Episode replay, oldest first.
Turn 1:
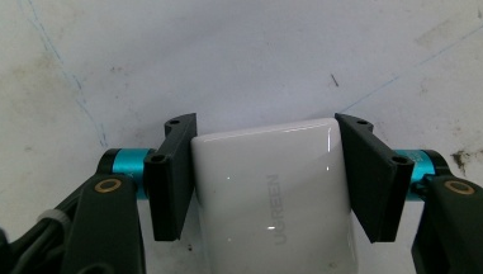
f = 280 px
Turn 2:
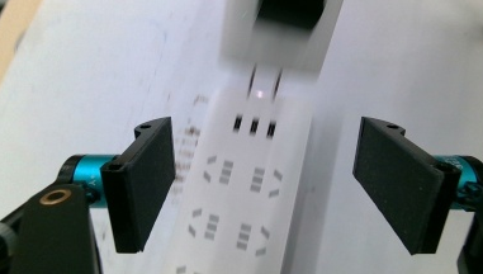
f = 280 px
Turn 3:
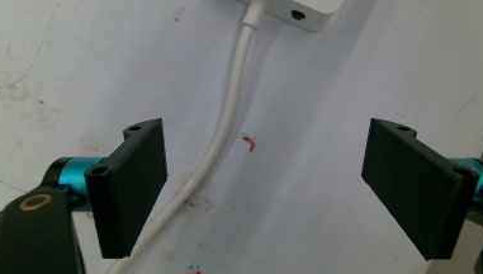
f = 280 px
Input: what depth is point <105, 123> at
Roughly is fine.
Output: about 7 inches
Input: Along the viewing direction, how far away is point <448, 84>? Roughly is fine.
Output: about 7 inches
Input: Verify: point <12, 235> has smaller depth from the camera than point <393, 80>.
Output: yes
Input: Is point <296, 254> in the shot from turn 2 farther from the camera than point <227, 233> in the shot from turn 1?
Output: yes
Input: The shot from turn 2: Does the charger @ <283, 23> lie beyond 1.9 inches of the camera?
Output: yes
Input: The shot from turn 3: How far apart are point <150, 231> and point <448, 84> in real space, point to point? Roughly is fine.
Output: about 9 inches
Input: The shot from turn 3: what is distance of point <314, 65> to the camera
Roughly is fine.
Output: about 7 inches
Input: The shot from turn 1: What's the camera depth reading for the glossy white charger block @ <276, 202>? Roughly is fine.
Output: about 3 inches
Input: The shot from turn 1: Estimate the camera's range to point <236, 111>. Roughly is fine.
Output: about 4 inches
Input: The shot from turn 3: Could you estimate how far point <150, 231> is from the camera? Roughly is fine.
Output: about 7 inches
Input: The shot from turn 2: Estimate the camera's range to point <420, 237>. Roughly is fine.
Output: about 3 inches
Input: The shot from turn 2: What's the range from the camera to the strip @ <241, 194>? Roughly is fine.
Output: about 8 inches
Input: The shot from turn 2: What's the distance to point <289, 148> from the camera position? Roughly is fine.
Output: about 8 inches
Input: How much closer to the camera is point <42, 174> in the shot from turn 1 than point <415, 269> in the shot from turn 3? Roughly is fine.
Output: 3 inches
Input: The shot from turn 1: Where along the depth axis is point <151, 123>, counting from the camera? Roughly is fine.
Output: about 4 inches
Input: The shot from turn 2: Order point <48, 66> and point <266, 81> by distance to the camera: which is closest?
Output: point <266, 81>
